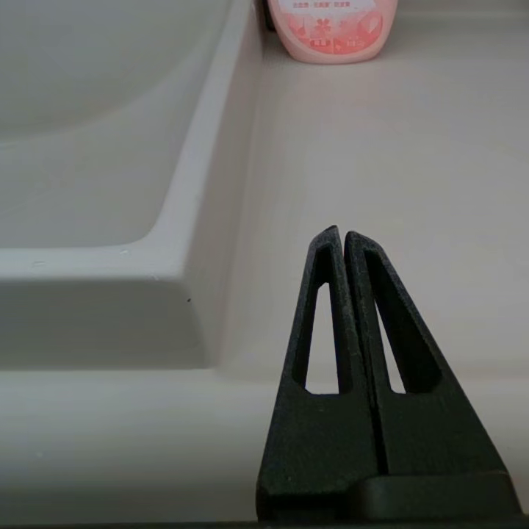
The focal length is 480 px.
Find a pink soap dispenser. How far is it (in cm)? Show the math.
Position in the image: (328, 29)
Opposite edges: (277, 32), (389, 32)
Span in pixels = 389 − 277 = 112 px
Actual span ≈ 9.3 cm
Distance = focal length × actual span / span in pixels = 480 × 9.3 / 112 = 39.9 cm
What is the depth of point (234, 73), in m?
0.28
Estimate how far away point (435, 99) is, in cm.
35.8
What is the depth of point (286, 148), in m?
0.32
